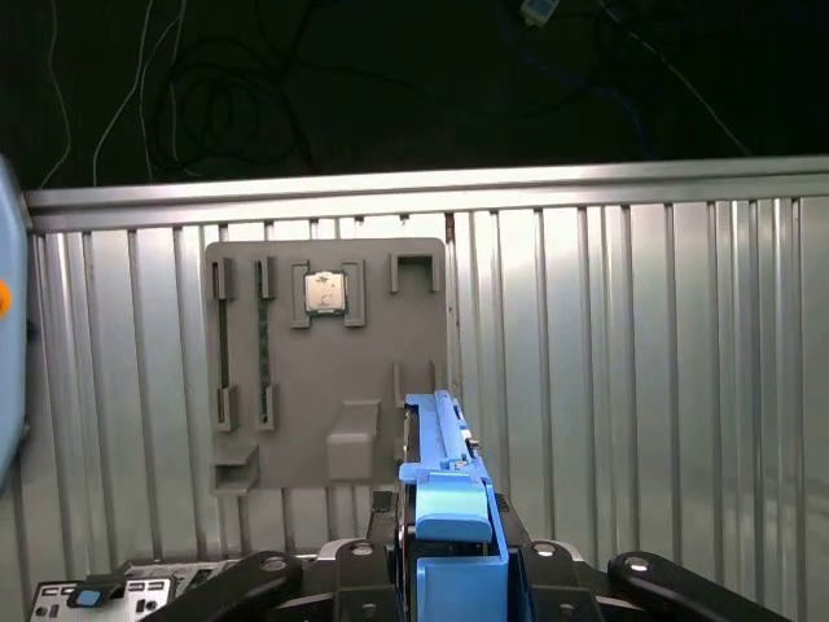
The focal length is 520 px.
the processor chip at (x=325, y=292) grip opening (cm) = 3
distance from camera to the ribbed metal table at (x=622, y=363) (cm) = 47
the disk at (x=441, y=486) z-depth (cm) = 13
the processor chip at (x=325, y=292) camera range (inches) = 17
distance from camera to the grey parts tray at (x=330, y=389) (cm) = 45
